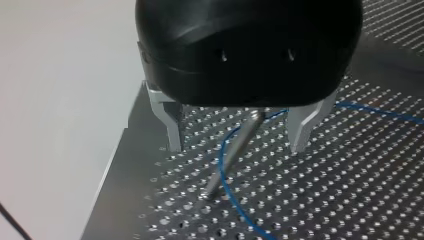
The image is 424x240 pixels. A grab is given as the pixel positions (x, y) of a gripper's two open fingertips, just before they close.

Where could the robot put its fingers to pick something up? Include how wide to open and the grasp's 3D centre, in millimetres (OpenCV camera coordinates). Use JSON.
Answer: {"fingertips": [[223, 132], [264, 147]], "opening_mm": 34, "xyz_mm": [22, 8, 234]}

